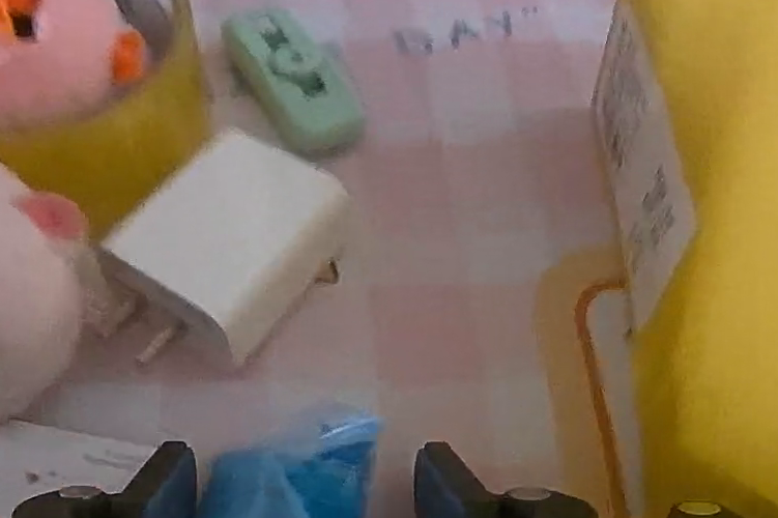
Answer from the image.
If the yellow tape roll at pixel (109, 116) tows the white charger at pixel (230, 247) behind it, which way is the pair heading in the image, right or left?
left
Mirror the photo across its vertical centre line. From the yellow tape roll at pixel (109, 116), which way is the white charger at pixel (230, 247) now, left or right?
left
